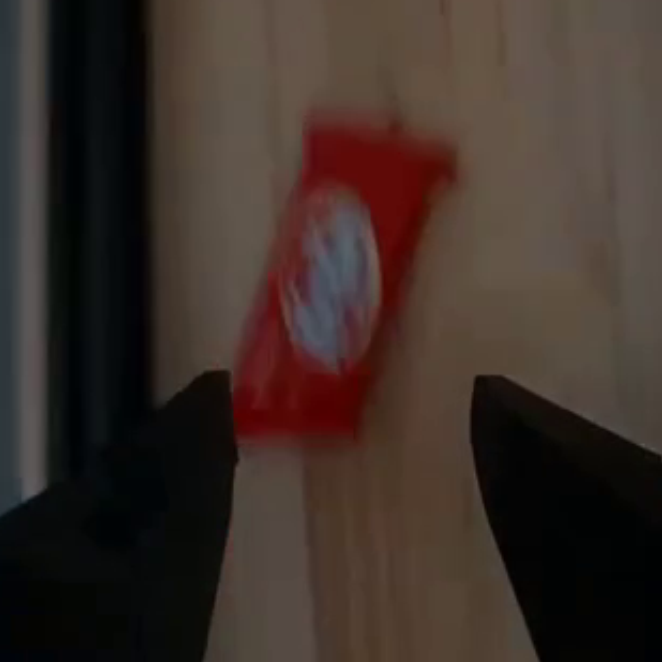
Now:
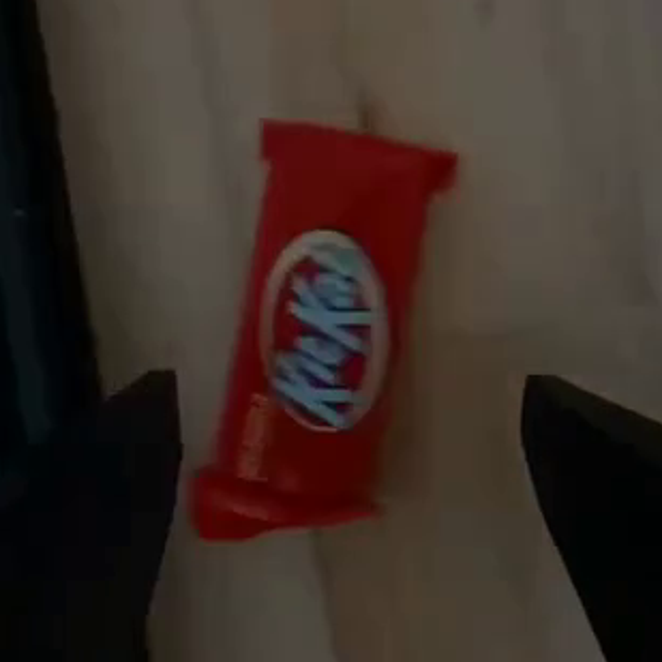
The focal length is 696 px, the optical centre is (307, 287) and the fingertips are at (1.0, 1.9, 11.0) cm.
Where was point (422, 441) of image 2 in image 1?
[405, 398]
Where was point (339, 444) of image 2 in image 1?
[333, 385]
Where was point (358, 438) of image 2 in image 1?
[349, 382]
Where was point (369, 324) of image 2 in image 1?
[369, 289]
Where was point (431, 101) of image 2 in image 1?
[445, 105]
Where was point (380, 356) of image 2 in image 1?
[373, 318]
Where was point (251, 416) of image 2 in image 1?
[267, 355]
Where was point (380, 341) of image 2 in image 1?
[375, 305]
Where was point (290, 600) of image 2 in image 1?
[279, 516]
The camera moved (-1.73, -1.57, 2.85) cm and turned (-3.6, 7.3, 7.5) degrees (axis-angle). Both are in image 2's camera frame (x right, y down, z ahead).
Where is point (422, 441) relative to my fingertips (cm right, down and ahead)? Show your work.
Match in image 1: (405, 398)
Lens distortion: small
Corrected for the turn = (405, 398) rotated by (3.6, -7.3, -7.5) degrees = (326, 345)
Shift in x = 326 − 422 = -96 px
Pixels from centre = 326 − 307 = 19 px
Depth = (focal length × move right − pixels from centre × move ahead) ÷ shift = (696 × (-1.73) − 19 × 2.85) ÷ (-96) = (-1204.08 − 54.15) ÷ (-96) = -1258.23 ÷ (-96) = 13.1 cm
Right of the camera = (x − centre x) × depth ÷ focal length = (422 − 307) × 13.1 ÷ 696 = 2.2 cm
Down from the camera = (y − centre y) × depth ÷ focal length = (441 − 287) × 13.1 ÷ 696 = 2.9 cm
From the fingertips = (right, down, depth) − fingertips = (2.2, 2.9, 13.1) − (1.0, 1.9, 11.0) = (1.2, 1.0, 2.1) cm
Between the fingers? no
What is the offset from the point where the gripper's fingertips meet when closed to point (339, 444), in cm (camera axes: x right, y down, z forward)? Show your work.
Match in image 1: (333, 385)
Lens distortion: small
Corrected for the turn = (333, 385) rotated by (3.6, -7.3, -7.5) degrees = (254, 343)
Shift in y = 343 − 444 = -101 px
Pixels from centre = 343 − 287 = 56 px
Depth = (focal length × move down − pixels from centre × move ahead) ÷ shift = (696 × (-1.57) − 56 × 2.85) ÷ (-101) = (-1092.72 − 159.6) ÷ (-101) = -1252.32 ÷ (-101) = 12.4 cm
Right of the camera = (x − centre x) × depth ÷ focal length = (339 − 307) × 12.4 ÷ 696 = 0.6 cm
Down from the camera = (y − centre y) × depth ÷ focal length = (444 − 287) × 12.4 ÷ 696 = 2.8 cm
From the fingertips = (right, down, depth) − fingertips = (0.6, 2.8, 12.4) − (1.0, 1.9, 11.0) = (-0.4, 0.9, 1.4) cm
Between the fingers? maybe
